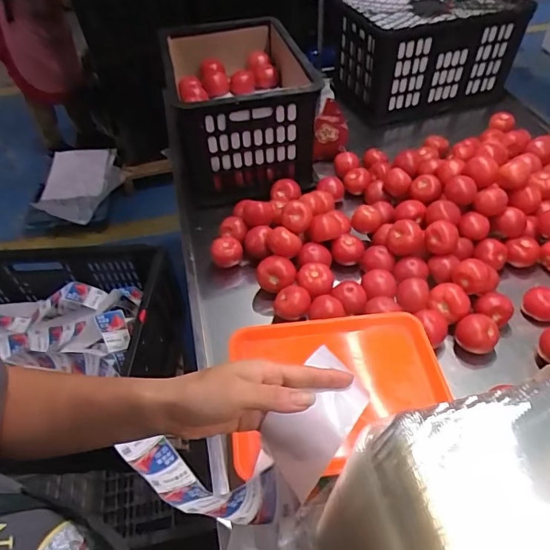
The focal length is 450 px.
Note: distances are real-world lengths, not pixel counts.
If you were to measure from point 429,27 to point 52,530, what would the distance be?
1.313 metres

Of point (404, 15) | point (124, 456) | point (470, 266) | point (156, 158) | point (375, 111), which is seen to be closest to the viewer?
point (124, 456)

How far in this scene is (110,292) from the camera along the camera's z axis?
0.935 m

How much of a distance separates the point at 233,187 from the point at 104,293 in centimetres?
37.2

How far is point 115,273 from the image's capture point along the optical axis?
95.3cm

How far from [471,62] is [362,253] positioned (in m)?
0.753

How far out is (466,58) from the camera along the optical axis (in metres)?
1.252

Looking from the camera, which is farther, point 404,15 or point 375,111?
point 375,111

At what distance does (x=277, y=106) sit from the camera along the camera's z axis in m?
0.933

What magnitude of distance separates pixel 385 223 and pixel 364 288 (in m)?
0.175

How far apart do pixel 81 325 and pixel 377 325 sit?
62.1cm

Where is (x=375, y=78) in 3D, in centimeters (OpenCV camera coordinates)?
(28.4, -55.3, 127.1)

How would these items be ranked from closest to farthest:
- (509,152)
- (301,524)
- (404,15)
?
(301,524) → (509,152) → (404,15)

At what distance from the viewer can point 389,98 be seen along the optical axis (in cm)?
130.8

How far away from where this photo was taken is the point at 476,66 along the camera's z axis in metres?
1.291

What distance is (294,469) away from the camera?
37.2 cm

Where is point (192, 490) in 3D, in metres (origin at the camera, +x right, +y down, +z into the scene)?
(-0.107, 0.278, 0.581)

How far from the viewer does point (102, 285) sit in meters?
0.956

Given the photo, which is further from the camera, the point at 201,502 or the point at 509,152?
the point at 509,152

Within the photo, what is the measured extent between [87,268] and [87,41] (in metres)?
1.322

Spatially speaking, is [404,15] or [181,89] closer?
[181,89]

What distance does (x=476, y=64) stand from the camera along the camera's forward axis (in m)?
1.287

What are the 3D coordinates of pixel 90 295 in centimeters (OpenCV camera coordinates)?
(-38.8, 4.3, 94.3)
